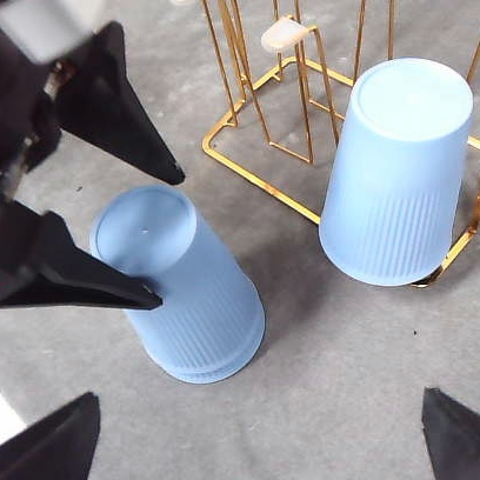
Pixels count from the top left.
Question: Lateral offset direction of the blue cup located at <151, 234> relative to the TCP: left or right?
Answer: Left

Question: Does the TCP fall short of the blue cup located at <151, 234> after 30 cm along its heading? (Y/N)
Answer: N

